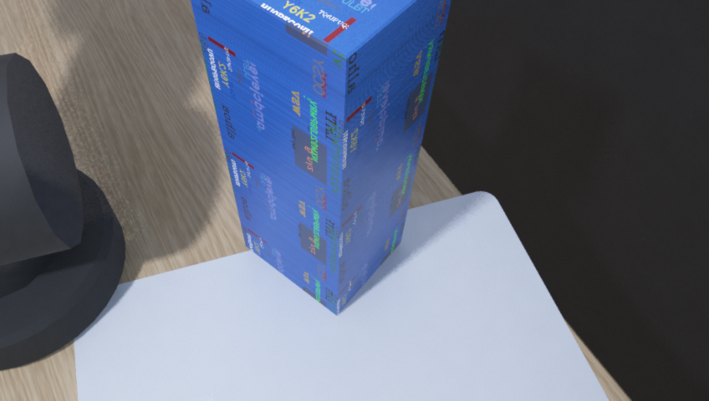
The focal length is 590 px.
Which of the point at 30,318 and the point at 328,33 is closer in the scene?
the point at 328,33

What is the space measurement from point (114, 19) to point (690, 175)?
0.548 metres

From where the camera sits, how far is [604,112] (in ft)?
2.065

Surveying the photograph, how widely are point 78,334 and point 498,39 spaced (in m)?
0.587

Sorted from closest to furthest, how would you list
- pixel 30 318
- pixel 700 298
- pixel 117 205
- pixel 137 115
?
pixel 30 318 → pixel 117 205 → pixel 137 115 → pixel 700 298

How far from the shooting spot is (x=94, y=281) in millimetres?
337

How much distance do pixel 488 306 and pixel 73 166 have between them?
26.4 centimetres

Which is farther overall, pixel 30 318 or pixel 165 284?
pixel 165 284

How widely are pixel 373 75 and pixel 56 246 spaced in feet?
0.600

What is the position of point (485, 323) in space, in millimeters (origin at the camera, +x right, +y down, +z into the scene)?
(81, 76, 365)

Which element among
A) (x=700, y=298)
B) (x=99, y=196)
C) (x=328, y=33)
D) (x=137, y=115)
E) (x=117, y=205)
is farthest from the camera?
(x=700, y=298)

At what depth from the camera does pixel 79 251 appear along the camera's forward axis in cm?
34.3

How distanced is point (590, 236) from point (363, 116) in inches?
23.11

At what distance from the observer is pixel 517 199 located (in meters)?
0.840

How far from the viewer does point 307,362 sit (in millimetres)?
347

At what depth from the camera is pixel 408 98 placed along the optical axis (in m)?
0.258

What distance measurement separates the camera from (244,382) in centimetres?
33.9

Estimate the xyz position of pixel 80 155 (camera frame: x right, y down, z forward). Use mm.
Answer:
(-197, -32, 426)

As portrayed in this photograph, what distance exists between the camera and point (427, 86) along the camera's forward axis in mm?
269

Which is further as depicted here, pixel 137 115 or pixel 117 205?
pixel 137 115

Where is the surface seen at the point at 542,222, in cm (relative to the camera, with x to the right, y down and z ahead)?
(25.7, 3.0, 81.2)

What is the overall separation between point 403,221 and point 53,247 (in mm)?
195

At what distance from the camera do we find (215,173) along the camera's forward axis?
422mm
